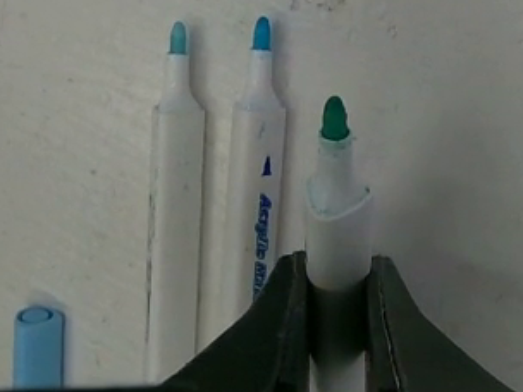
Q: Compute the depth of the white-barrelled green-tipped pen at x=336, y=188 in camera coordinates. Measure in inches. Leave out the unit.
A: 4.8
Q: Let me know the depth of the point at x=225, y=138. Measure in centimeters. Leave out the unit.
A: 16.9
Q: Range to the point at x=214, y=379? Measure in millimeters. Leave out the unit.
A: 87
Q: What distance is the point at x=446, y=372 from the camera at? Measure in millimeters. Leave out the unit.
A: 84
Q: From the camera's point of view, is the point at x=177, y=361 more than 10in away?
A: No.
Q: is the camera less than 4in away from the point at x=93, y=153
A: No.
